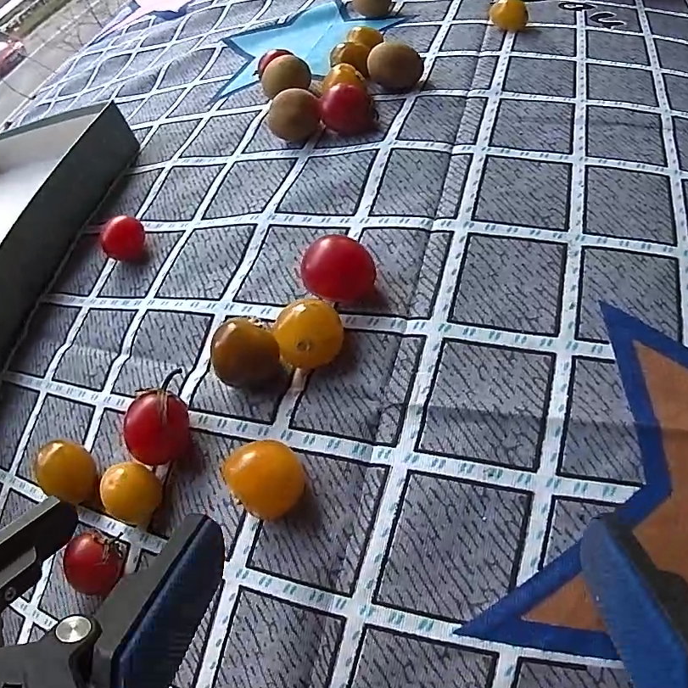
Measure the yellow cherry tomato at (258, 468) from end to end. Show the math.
True size ~ 2.2 cm
Edge pixels: (239, 447), (293, 506)
Apparent size = sqrt((293 - 239)**2 + (506 - 447)**2) = 80 px
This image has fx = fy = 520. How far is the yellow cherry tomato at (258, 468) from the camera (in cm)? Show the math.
Distance from the camera = focal length * true size / apparent size = 520 * 2.2 / 80 = 14.3 cm
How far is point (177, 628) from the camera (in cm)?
8.3
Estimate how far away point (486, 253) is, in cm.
17.2
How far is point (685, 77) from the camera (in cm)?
20.2
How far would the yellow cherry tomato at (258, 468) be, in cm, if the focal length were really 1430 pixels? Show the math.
Distance from the camera = focal length * true size / apparent size = 1430 * 2.2 / 80 = 39.3 cm
